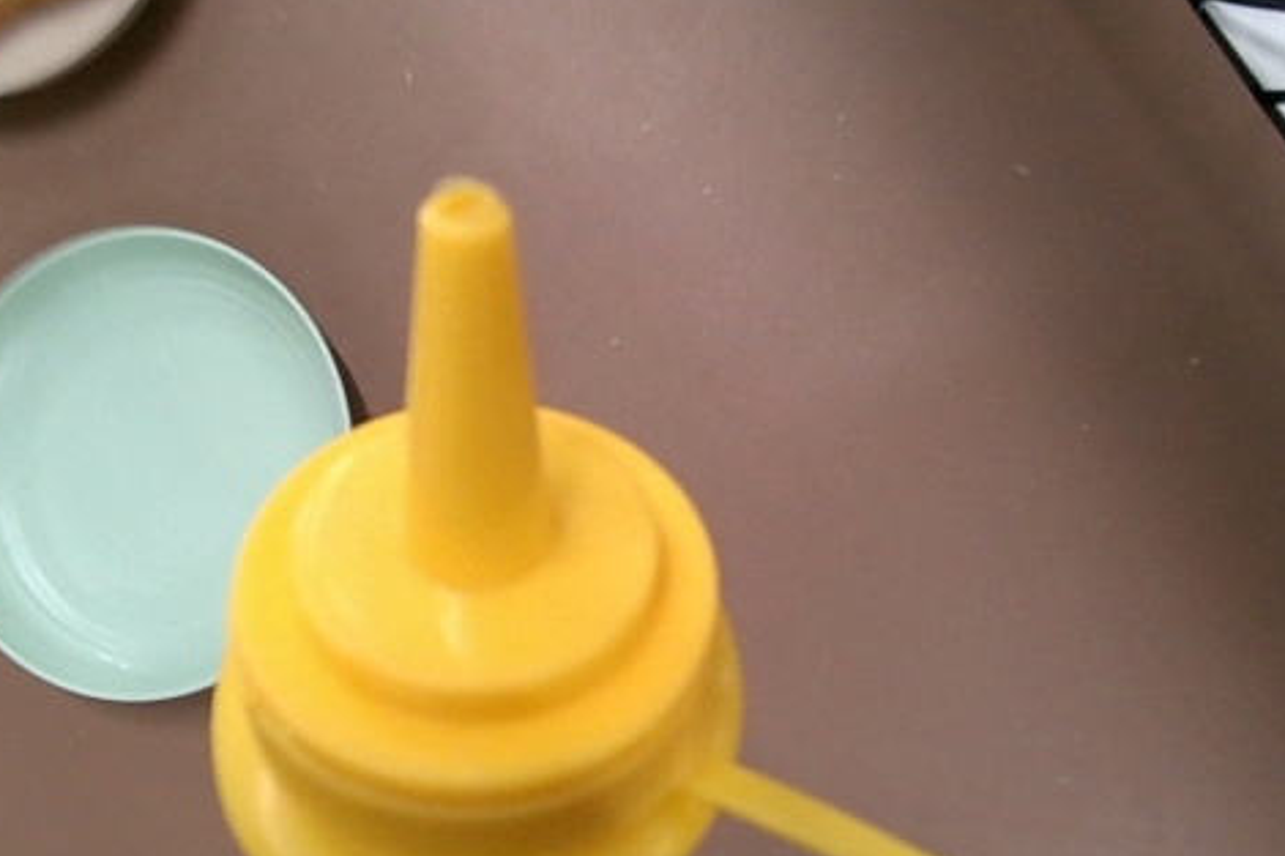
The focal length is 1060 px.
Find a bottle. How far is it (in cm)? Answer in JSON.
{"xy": [477, 698], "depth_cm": 7.6}
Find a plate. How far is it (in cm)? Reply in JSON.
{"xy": [129, 395], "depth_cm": 46.7}
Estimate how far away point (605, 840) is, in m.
0.085
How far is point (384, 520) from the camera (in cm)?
8.4
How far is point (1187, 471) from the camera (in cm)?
39.3
